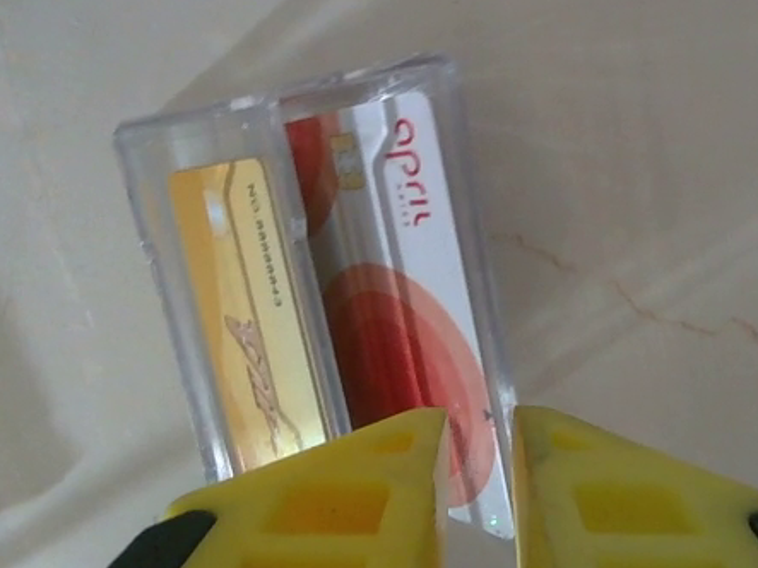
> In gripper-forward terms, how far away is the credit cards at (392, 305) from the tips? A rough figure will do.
I'd say 4 centimeters.
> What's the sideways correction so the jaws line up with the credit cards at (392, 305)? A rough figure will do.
It's 2 centimeters to the left.
